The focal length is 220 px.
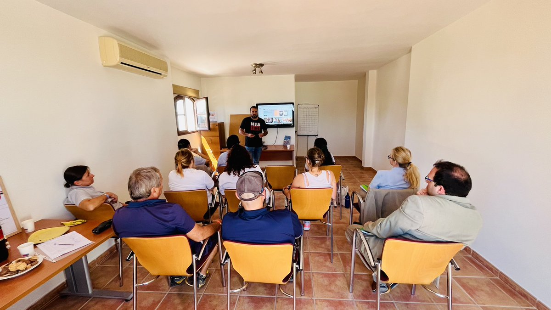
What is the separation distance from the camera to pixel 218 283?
7.09 ft

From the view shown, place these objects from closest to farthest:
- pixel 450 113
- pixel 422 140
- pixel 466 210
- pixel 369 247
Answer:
pixel 466 210
pixel 369 247
pixel 450 113
pixel 422 140

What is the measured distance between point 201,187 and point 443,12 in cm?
324

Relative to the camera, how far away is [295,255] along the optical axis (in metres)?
1.79

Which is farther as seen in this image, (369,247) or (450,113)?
(450,113)

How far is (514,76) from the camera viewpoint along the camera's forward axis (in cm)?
191

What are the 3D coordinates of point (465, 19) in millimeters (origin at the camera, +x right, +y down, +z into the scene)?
(2074, -1481, 2418)

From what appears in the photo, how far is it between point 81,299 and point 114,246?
80cm

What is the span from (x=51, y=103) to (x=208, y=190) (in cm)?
169

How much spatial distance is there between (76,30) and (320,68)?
425 cm

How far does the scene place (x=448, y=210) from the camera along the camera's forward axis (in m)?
1.37

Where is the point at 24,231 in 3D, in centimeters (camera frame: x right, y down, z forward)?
(-198, 61, 175)

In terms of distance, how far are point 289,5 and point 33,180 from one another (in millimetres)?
2741

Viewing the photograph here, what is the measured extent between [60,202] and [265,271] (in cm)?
211

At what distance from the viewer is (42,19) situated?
1.98 m

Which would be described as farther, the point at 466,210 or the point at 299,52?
the point at 299,52

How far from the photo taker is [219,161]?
374 centimetres

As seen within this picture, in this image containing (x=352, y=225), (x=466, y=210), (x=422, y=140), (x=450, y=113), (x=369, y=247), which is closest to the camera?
(x=466, y=210)

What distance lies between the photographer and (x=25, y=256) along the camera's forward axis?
142cm

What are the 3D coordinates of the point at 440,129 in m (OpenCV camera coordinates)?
(2.15, -0.33, 2.89)

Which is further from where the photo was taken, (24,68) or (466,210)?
(24,68)

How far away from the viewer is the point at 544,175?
1705 mm

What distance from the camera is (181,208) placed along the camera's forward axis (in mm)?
1602
